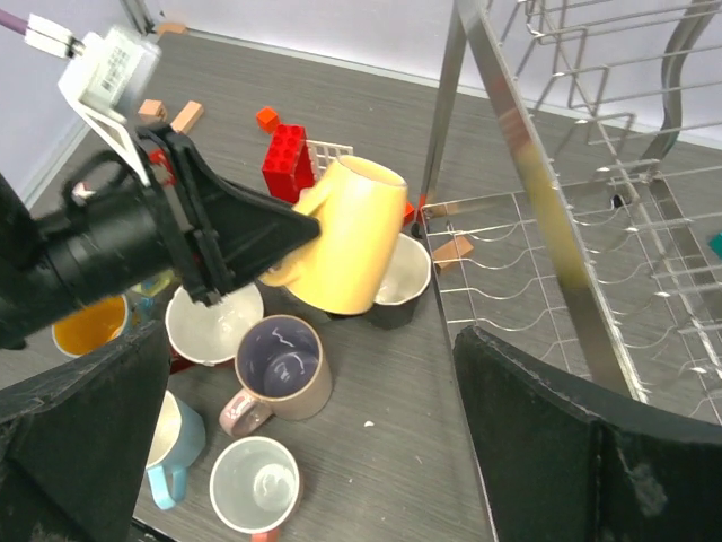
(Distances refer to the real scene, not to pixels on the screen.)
* **straight-line distance the spot at pixel (236, 145) to the spot at pixel (80, 31):** 366 mm.
* **the spot at pixel (307, 166) range from camera:** 565 mm.
* **the spot at pixel (32, 300) to the spot at pixel (307, 166) dist:** 371 mm.
* **the spot at pixel (236, 145) camera depth:** 737 mm.
